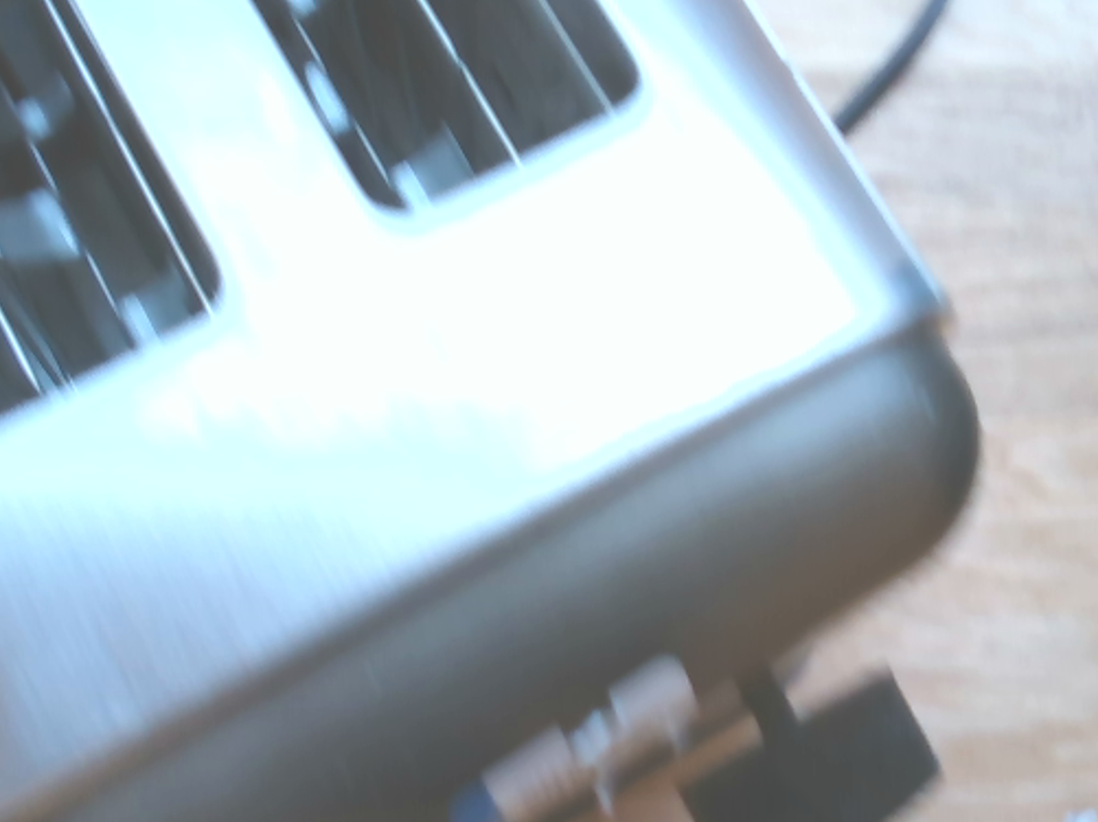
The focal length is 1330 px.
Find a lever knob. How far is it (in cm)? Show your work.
Position in the image: (809, 781)
Opposite edges: (692, 817), (908, 709)
Size in the image = sqrt((908 - 692)^2 + (817 - 709)^2) = 241 px
Real size ≈ 3.5 cm
Distance = focal length * real size / size in the image = 1330 * 3.5 / 241 = 19.3 cm
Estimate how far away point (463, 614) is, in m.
0.144
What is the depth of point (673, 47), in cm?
16.3
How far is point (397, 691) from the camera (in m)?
0.143
